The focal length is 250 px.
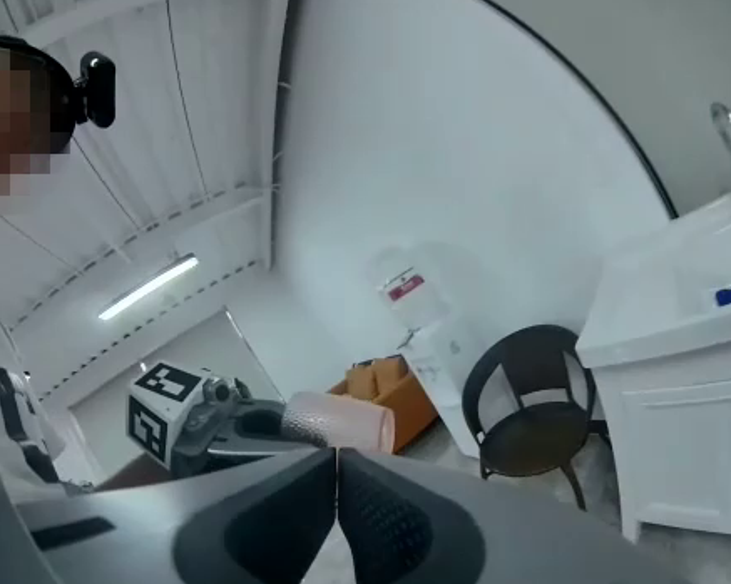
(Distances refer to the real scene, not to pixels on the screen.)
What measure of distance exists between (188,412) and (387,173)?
1.423m

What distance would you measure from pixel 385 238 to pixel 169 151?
1.731 metres

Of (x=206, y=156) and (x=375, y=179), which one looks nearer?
(x=375, y=179)

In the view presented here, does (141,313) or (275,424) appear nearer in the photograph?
(275,424)

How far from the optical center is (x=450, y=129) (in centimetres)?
94.6

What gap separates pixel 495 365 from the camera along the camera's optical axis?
105.2 cm

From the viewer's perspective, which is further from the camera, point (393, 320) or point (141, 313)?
point (141, 313)

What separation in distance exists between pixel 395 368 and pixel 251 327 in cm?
271.1

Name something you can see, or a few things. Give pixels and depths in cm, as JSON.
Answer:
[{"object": "dispenser", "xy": [425, 327], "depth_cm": 132.0}]

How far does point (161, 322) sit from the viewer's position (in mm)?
3211

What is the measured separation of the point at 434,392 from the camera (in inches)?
54.50

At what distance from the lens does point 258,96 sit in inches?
60.35

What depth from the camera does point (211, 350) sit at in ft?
11.353

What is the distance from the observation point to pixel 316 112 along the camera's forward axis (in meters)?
1.508

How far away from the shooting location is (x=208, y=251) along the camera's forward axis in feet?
9.389

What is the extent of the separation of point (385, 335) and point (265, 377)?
2414 millimetres

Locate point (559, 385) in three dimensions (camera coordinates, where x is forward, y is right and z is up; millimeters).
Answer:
(847, 786, -350)

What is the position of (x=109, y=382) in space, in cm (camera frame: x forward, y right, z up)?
(261.8, -396.5, -130.7)
